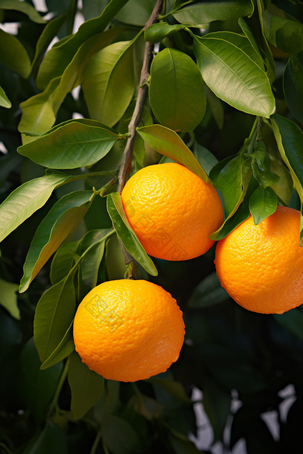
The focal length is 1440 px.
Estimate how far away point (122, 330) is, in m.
0.867
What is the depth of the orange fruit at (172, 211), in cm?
87.5
